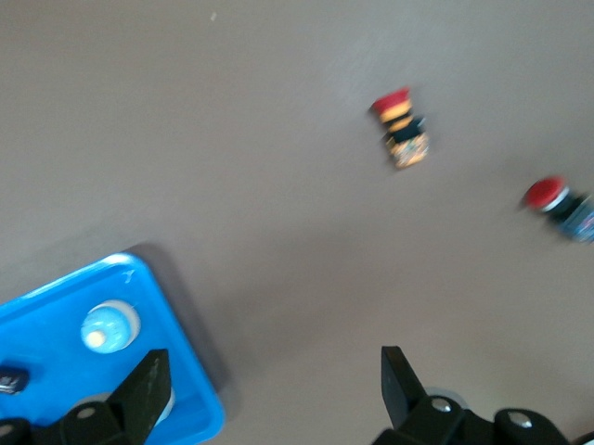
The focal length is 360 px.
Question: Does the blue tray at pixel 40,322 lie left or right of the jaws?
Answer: left

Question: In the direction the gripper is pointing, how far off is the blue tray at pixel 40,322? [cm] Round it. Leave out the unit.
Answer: 29

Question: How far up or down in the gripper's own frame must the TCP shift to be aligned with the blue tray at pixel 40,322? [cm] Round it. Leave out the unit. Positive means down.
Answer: 10

